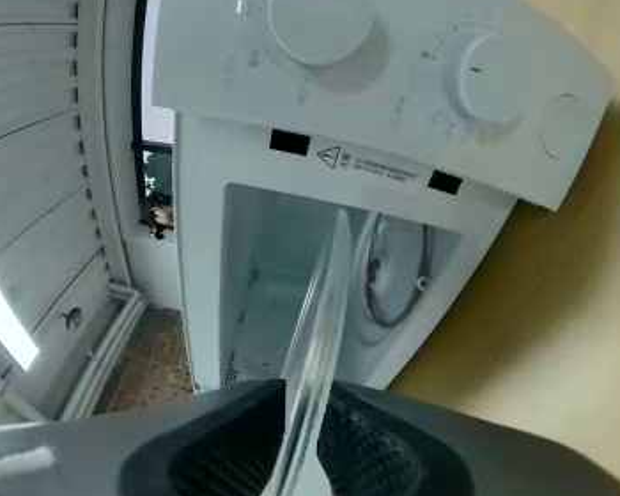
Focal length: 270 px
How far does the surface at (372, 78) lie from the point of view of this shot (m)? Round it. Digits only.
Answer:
0.10
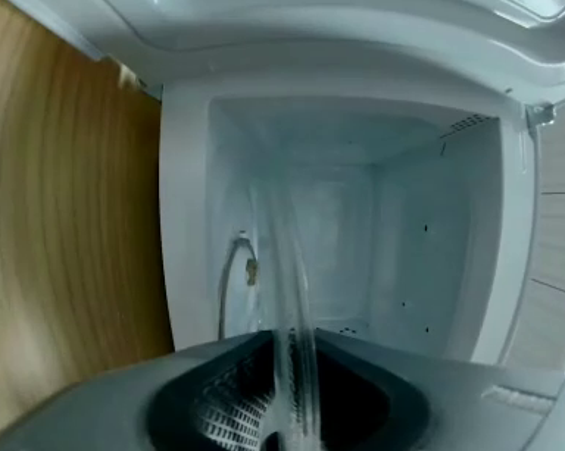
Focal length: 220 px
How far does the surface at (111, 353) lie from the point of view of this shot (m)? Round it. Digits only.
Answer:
0.10
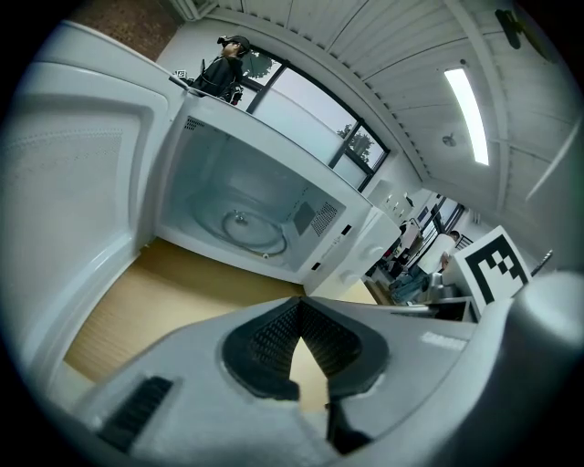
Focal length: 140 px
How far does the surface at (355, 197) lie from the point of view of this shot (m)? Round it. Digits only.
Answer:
0.23
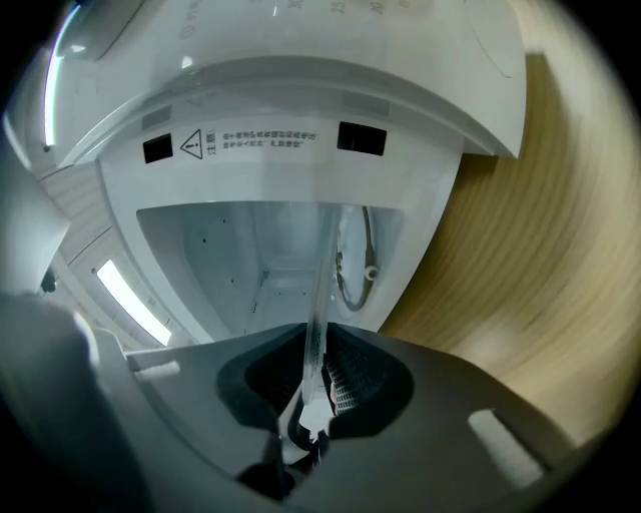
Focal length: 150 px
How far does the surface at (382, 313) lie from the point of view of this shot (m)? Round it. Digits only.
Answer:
0.13
